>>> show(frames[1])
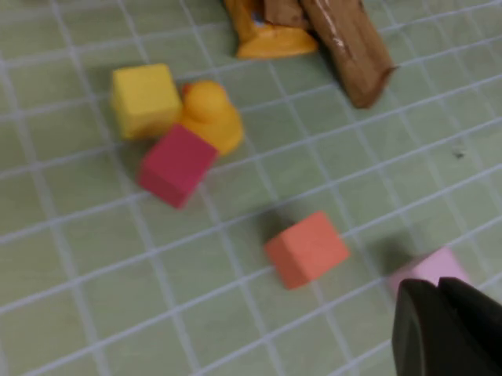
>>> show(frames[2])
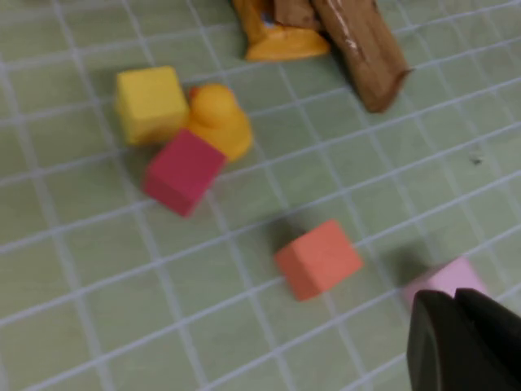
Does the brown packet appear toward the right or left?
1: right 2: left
1
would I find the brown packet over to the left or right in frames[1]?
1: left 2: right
2
